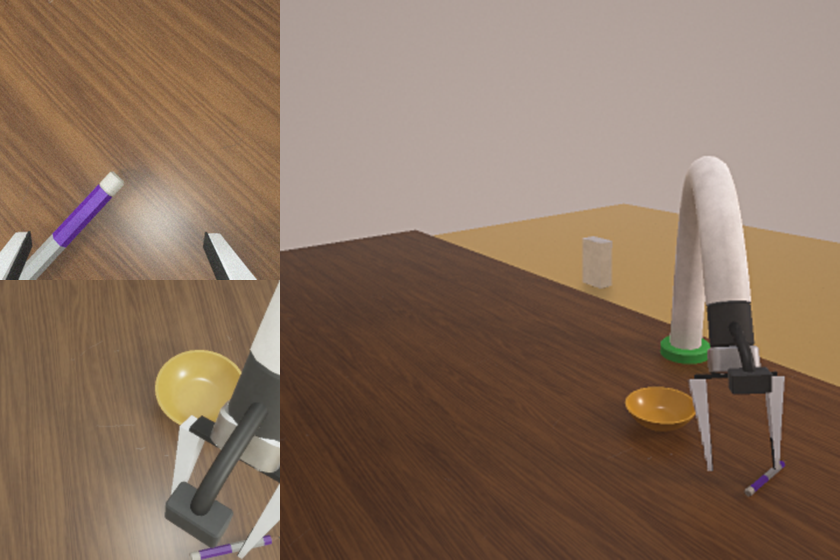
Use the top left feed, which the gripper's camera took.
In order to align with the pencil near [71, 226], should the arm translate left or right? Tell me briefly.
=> Hmm, left.
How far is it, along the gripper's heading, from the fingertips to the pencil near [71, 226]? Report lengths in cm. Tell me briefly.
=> 1.1 centimeters more.
